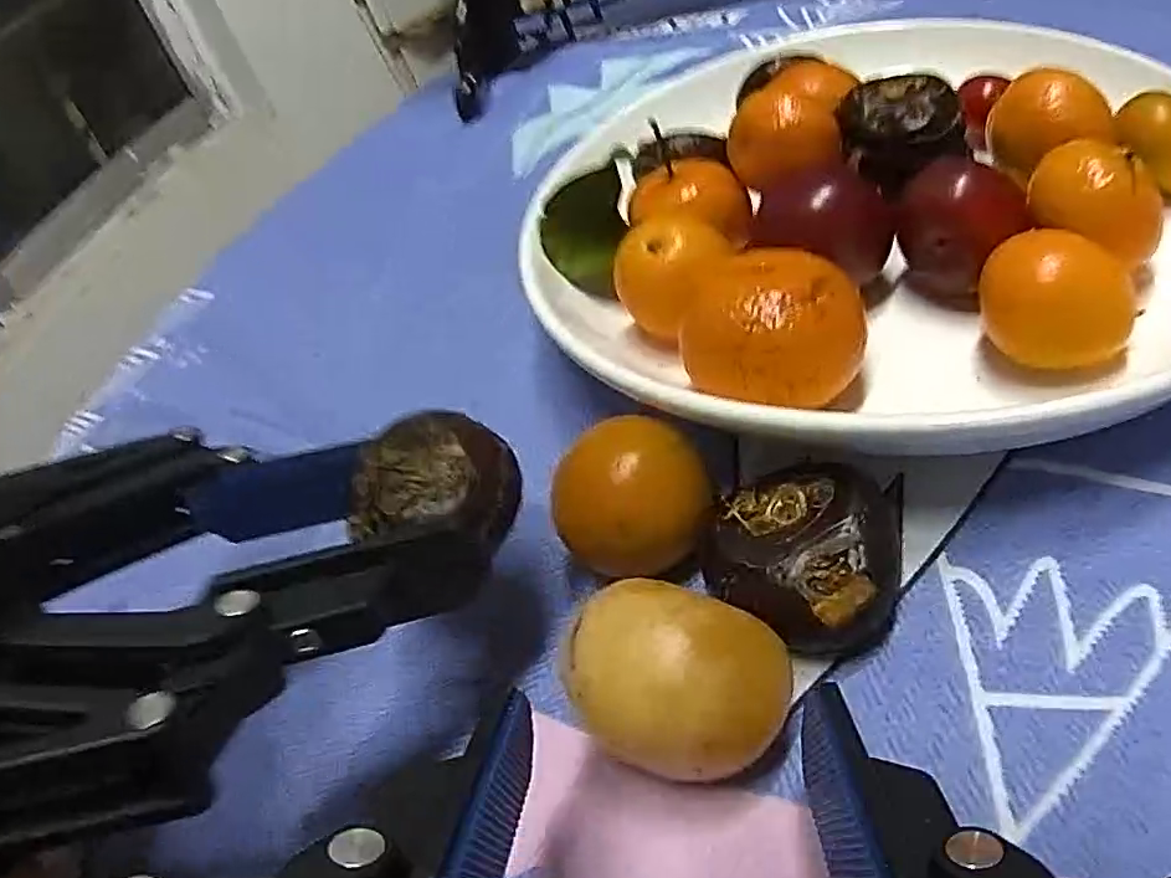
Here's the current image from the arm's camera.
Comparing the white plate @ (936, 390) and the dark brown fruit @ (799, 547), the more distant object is the white plate.
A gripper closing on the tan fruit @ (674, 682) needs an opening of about 4cm.
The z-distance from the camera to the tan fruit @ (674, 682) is 13cm.
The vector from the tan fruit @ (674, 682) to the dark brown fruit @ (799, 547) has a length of 4cm.
